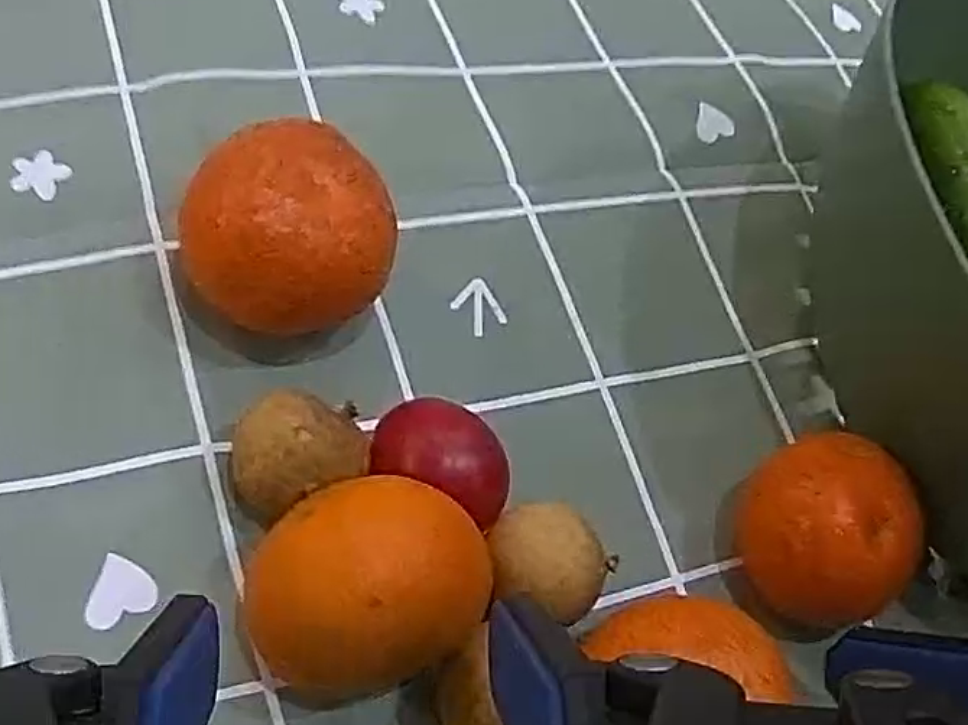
**how wide the smooth round orange seen at (286, 223) is?
1: 9.9 cm
2: 4.5 cm
3: 14.8 cm
4: 6.7 cm**
2

**Quick one: depth of the smooth round orange seen at (286, 223)?
1: 13.1 cm
2: 5.2 cm
3: 8.2 cm
4: 21.0 cm**
4

